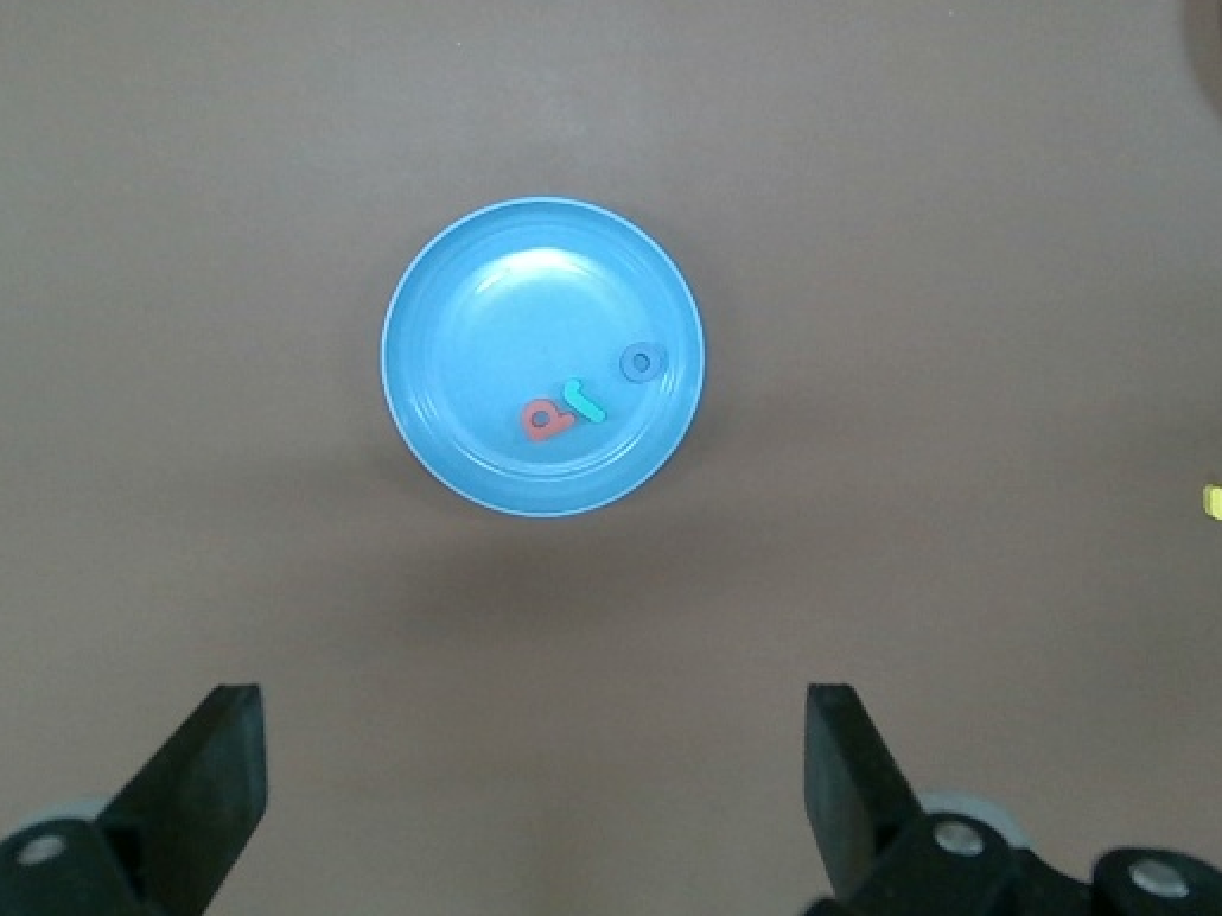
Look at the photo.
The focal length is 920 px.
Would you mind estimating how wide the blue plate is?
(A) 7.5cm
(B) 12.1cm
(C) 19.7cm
(C) 19.7cm
